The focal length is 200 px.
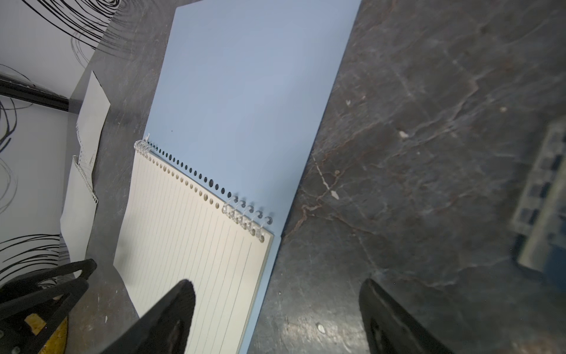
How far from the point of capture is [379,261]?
10.8 cm

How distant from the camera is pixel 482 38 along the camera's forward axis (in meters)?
0.093

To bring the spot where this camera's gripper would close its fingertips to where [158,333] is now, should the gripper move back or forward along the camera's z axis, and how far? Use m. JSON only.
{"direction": "back", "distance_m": 0.027}

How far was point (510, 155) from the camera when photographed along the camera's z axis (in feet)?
0.275

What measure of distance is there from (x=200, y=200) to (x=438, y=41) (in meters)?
0.208

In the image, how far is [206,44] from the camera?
221 mm

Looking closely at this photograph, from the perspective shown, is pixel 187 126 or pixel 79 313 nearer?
pixel 187 126

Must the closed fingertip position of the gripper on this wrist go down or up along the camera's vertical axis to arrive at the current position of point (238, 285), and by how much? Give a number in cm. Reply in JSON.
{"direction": "down", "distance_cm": 3.3}

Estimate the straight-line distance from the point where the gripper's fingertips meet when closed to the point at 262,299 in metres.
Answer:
0.065

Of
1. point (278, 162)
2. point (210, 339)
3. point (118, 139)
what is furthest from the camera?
point (118, 139)

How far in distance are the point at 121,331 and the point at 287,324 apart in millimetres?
288

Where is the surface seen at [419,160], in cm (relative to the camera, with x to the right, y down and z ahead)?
(7.4, -0.8, 10.2)

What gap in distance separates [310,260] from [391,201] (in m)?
0.060

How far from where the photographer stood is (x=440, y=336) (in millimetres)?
91

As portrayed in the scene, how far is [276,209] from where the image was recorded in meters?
0.149

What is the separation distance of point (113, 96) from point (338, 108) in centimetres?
45.5

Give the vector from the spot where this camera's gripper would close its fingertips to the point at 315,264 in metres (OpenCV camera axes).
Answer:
(0.025, 0.002, 0.033)

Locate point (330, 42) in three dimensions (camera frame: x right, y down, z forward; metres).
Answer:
(0.037, -0.086, 0.136)

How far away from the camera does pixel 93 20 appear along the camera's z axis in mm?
480

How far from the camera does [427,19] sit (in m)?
0.105

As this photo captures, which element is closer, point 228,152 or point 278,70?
point 278,70

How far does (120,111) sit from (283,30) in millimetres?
350

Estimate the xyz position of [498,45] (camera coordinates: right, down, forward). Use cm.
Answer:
(10.0, -5.5, 8.9)

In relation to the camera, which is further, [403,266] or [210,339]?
[210,339]

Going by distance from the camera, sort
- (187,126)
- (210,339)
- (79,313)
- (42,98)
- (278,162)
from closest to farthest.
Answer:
(278,162)
(210,339)
(187,126)
(79,313)
(42,98)

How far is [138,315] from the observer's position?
0.252 metres

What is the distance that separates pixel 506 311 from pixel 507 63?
0.323 ft
